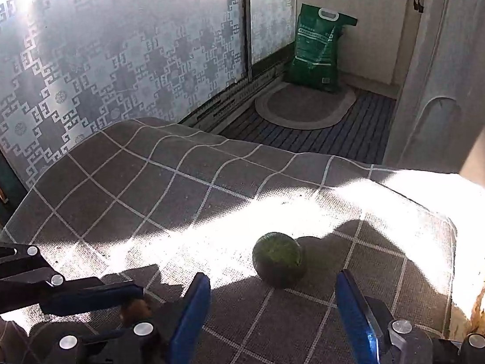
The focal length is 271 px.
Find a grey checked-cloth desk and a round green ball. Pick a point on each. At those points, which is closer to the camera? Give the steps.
Grey checked-cloth desk: pixel (132, 189), depth ~ 18.2 cm
Round green ball: pixel (278, 258), depth ~ 13.1 cm
Depths: 13.1 < 18.2
Closer to the camera: round green ball
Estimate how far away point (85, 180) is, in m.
0.17
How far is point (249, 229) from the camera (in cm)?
15.9
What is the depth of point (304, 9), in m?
1.04
